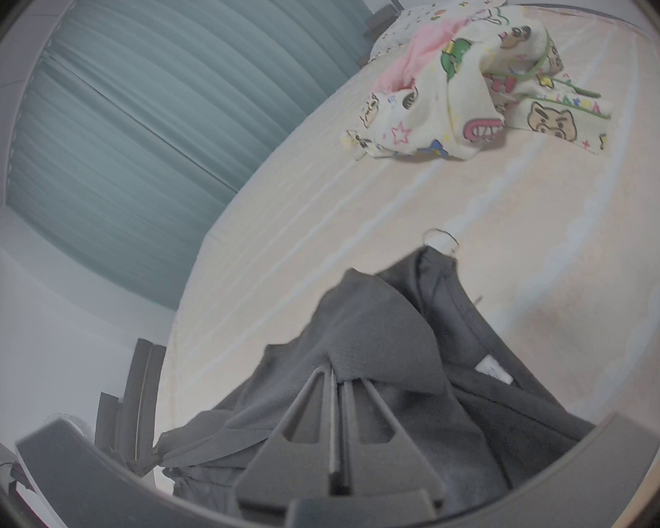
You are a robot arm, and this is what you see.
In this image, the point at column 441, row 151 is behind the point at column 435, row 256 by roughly 3.6 centimeters.
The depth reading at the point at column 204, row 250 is 101.8 centimeters.
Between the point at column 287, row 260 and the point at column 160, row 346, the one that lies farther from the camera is the point at column 160, row 346.
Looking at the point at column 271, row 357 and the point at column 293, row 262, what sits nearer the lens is the point at column 271, row 357.
